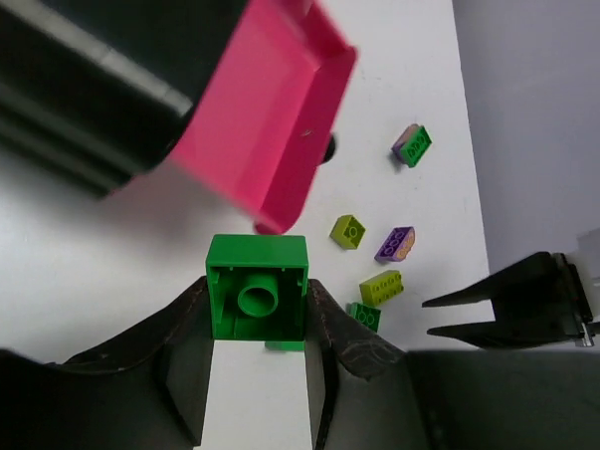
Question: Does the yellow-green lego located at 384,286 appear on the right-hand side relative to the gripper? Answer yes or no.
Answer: yes

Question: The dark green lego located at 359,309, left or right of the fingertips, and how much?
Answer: right by 4.4 inches

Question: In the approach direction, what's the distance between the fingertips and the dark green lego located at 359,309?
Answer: 6.6 inches

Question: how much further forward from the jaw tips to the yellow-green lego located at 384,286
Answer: 8.1 inches

